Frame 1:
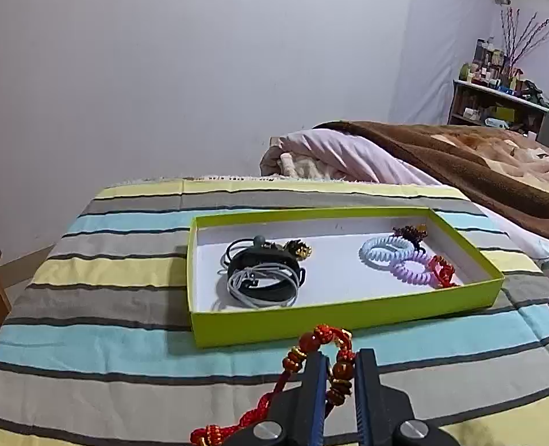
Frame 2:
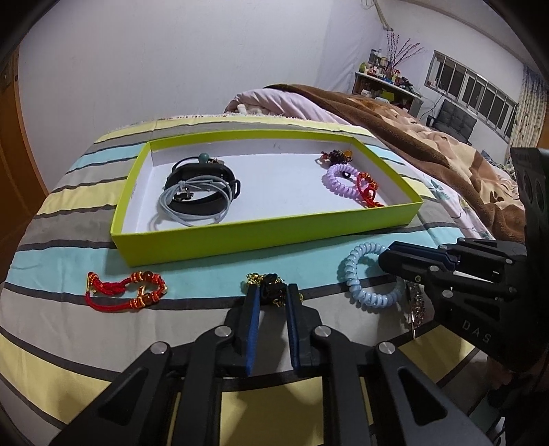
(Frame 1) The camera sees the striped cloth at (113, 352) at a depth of 23.5 centimetres.
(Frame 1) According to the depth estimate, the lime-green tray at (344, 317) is 25.2 centimetres from the camera.
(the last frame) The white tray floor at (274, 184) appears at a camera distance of 21.0 centimetres.
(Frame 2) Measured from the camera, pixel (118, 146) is 25.0 centimetres away.
